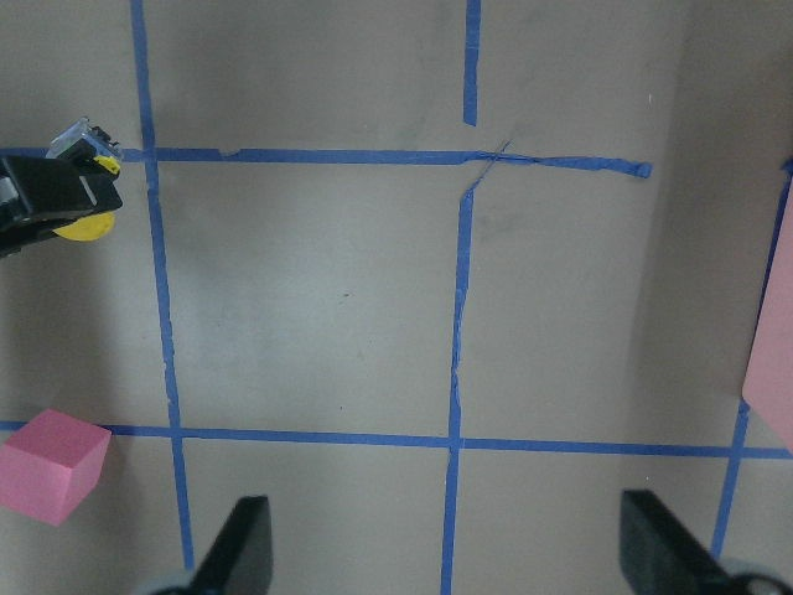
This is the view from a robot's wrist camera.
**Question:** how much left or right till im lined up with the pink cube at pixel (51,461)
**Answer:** Left: 29.0 centimeters.

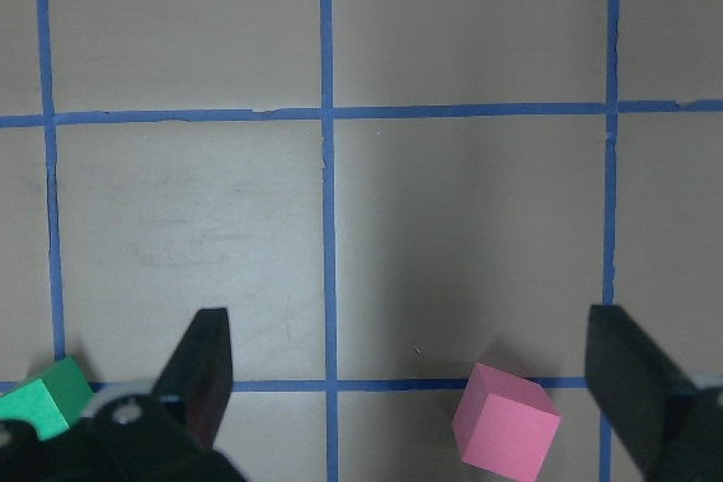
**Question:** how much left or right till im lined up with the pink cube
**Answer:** Right: 9.1 centimeters.

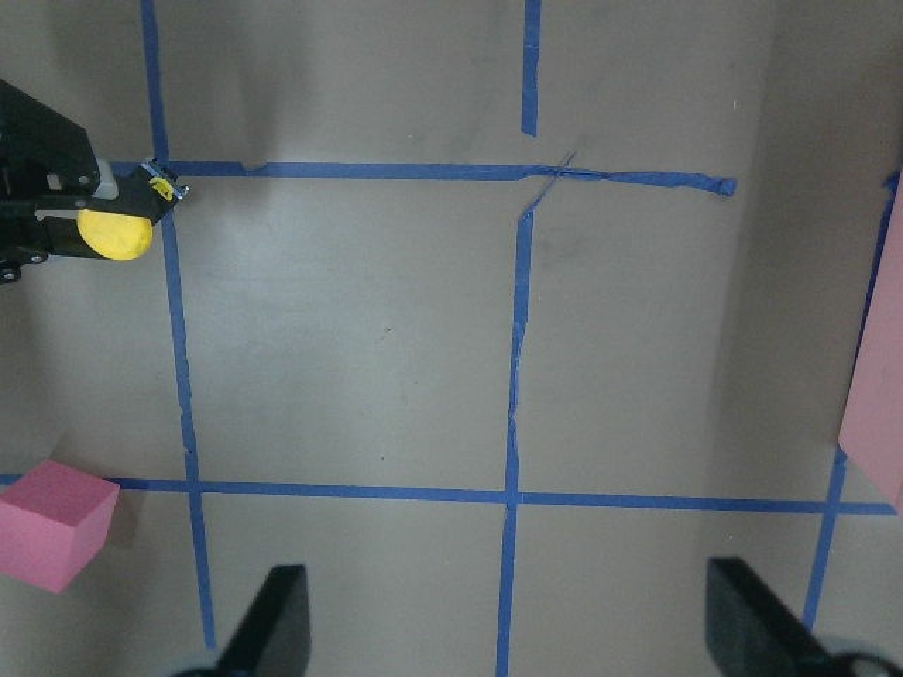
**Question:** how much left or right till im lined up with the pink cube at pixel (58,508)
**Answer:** Left: 29.5 centimeters.

